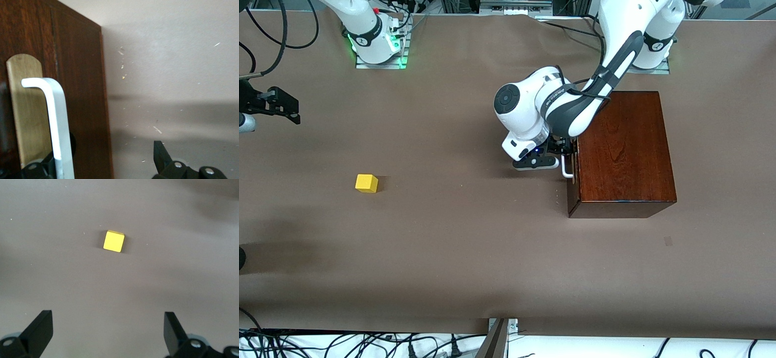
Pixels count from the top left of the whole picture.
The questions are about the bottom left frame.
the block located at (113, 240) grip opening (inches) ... 2.2
